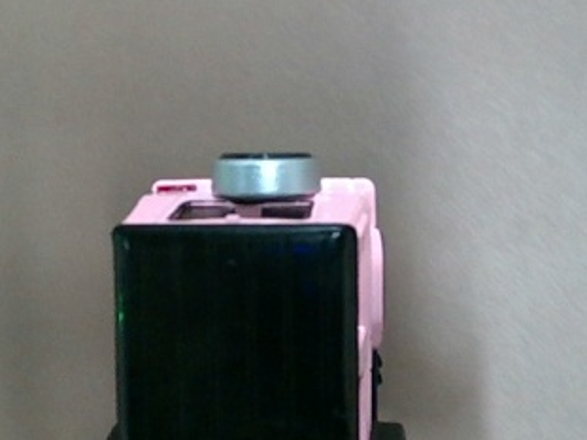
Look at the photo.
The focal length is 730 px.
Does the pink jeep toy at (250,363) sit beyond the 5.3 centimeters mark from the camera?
Yes
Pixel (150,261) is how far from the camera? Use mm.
118 millimeters, roughly.
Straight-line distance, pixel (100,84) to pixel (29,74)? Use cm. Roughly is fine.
Straight line: 2 centimeters.
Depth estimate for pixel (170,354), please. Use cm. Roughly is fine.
Approximately 12 centimeters.
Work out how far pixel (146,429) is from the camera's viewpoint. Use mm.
It's roughly 120 millimeters from the lens.
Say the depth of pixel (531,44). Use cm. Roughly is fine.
Roughly 18 centimeters.
